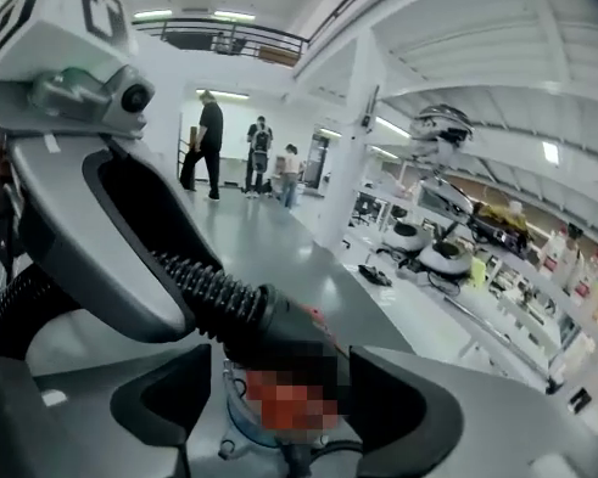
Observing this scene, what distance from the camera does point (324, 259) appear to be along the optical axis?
1821 mm

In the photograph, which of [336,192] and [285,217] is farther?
[285,217]

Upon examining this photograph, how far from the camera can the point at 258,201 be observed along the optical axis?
3613mm

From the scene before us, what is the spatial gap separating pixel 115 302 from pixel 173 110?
9.255 feet

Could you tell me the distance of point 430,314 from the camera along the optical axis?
5.223 feet

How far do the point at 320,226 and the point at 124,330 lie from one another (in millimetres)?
2081

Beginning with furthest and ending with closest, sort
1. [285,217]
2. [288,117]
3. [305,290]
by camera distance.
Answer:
[288,117] → [285,217] → [305,290]

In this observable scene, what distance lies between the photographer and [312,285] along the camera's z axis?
4.471 ft

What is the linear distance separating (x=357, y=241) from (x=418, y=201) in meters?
0.609

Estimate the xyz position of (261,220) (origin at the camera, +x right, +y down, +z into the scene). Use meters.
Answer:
(-0.518, -0.257, 2.515)

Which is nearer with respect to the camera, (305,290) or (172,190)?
(172,190)

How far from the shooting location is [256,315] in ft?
0.312

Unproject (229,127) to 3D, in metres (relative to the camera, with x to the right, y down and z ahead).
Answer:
(-1.660, -2.865, 4.101)

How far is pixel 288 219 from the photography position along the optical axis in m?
2.860

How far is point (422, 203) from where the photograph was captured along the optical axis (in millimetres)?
1300

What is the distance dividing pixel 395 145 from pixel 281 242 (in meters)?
1.375

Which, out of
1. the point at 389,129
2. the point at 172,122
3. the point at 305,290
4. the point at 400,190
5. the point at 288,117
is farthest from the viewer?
the point at 288,117

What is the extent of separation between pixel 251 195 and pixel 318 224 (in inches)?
91.77

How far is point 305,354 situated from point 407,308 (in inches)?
73.79

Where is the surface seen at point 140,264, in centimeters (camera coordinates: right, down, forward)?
(-6.6, 1.0, 6.0)

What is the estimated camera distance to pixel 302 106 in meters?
4.565

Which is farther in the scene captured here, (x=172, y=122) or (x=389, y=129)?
(x=389, y=129)

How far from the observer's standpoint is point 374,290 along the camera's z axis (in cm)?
171.4
